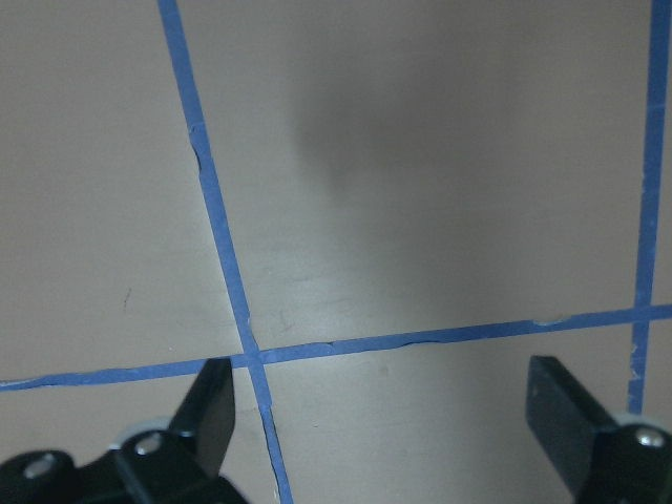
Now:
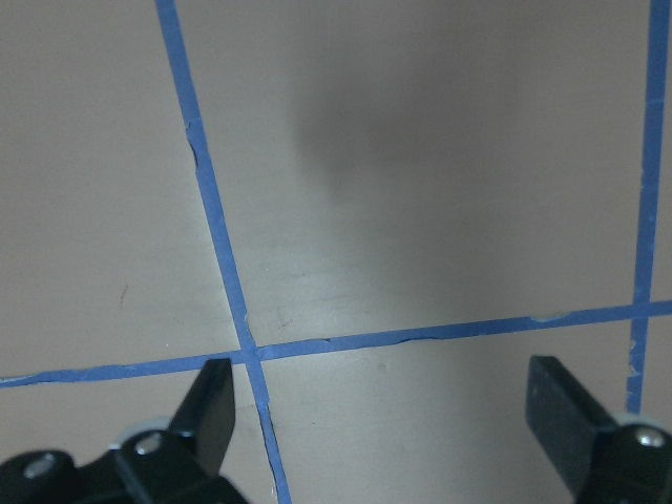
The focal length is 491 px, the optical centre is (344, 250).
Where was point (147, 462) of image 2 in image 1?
on the gripper
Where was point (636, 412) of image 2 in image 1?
[637, 413]
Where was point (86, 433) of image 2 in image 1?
[89, 436]
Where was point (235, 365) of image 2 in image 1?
[237, 369]
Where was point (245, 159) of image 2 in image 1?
[248, 163]
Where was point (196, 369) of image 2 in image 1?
[198, 371]
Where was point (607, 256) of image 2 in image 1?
[608, 260]
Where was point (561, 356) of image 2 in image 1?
[561, 357]
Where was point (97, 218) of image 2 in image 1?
[100, 223]
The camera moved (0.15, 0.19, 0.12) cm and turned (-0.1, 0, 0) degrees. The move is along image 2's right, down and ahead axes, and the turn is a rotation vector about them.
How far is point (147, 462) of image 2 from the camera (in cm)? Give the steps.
Match in image 1: it moves with the camera, so can't triangulate
Depth by eye ≈ 9.3 cm
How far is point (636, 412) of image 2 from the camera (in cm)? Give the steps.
Match in image 1: (637, 413)
Lens distortion: small
Without the rotation = (637, 413) rotated by (0.1, 0, 0) degrees = (637, 412)
Disparity in x = 637 − 636 = 1 px, too small to triangulate
Depth by eye ≈ 31.6 cm
